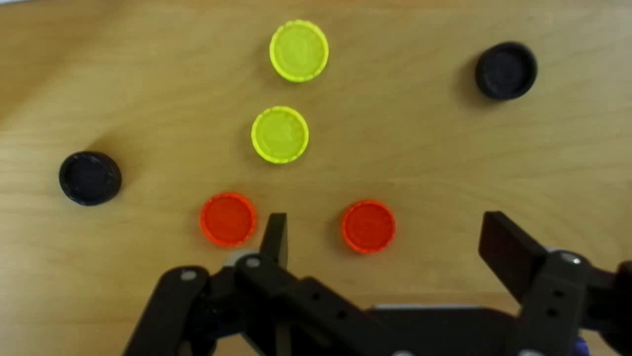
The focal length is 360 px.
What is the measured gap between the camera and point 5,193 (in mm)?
215

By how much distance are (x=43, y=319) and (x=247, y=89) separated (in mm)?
191

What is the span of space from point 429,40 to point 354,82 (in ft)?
0.160

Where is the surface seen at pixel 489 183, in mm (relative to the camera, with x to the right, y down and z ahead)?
(102, 2, 216)

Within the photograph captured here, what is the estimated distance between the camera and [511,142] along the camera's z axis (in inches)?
8.39

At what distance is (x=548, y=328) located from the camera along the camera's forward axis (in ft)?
0.257

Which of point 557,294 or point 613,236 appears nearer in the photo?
point 557,294

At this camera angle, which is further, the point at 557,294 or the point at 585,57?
the point at 585,57

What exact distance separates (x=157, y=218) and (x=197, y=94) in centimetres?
7.8

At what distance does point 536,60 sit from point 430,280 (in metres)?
0.140

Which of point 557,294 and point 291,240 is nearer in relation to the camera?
point 557,294

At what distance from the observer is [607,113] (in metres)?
0.212

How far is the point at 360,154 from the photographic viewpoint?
213mm

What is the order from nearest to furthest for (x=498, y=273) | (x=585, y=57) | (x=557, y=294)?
(x=557, y=294)
(x=498, y=273)
(x=585, y=57)

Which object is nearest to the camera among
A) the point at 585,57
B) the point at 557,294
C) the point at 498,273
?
the point at 557,294

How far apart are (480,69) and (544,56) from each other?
4.1cm

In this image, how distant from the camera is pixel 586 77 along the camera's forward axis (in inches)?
8.24

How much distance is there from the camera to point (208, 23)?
0.204 m

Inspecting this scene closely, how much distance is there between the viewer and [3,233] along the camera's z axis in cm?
21.8

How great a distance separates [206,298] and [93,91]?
6.55 inches

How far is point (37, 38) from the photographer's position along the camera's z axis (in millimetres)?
206

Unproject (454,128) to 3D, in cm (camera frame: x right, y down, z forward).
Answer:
(8.0, -3.0, 21.2)

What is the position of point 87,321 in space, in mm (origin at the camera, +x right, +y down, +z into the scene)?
(-143, 87, 225)
